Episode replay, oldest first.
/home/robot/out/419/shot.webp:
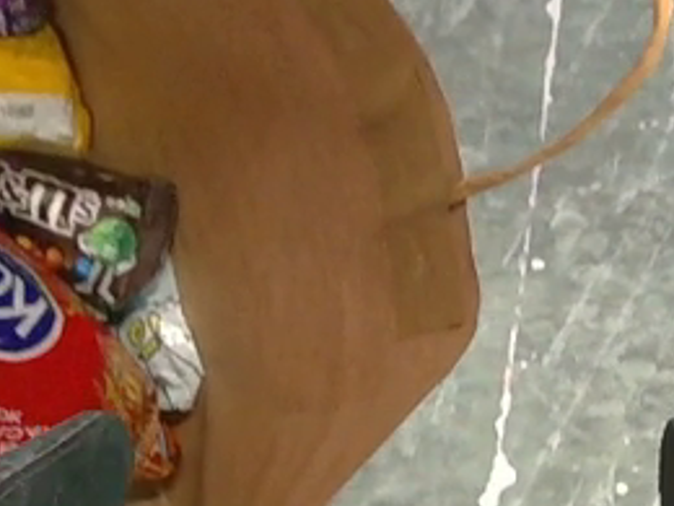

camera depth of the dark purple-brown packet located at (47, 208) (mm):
470
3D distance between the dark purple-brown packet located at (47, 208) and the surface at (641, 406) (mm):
356
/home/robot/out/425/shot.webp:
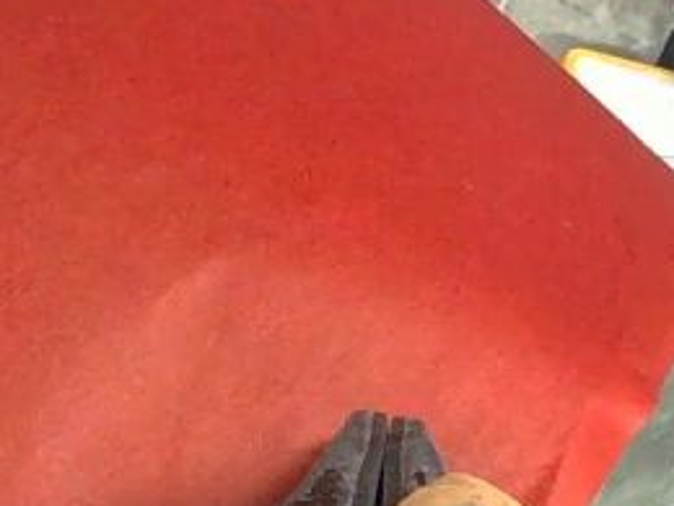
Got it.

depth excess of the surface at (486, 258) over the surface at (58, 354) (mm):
36
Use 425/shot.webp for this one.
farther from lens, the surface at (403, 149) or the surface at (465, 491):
surface at (403, 149)
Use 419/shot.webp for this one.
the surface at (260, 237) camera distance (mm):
418
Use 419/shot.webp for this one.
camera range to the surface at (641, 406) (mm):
598
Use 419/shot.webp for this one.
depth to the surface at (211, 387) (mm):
473
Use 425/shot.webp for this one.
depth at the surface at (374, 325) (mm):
176
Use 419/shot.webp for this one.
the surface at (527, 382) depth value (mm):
577
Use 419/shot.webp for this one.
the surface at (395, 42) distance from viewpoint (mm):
305
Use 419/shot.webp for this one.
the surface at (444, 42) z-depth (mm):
599
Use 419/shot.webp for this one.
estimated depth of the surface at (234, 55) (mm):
385
